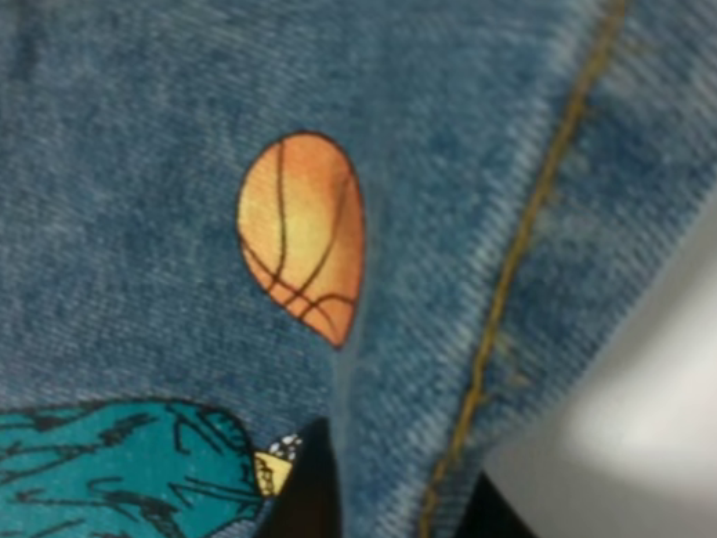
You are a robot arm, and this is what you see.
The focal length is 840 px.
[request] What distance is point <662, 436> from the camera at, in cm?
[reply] Measured from the camera, point <662, 436> is 11.3 cm away.
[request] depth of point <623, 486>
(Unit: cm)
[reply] From where the picture was taken, point <623, 486> is about 11.5 cm away.
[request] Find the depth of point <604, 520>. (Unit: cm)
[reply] Along the camera's viewing axis, point <604, 520> is 11.6 cm out.
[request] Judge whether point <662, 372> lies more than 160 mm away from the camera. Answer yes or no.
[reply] no
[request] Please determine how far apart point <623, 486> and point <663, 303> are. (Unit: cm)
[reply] Measured point to point, point <623, 486> and point <663, 303> are 2.6 cm apart.
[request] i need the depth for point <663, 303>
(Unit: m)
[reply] Point <663, 303> sits 0.108 m from the camera.
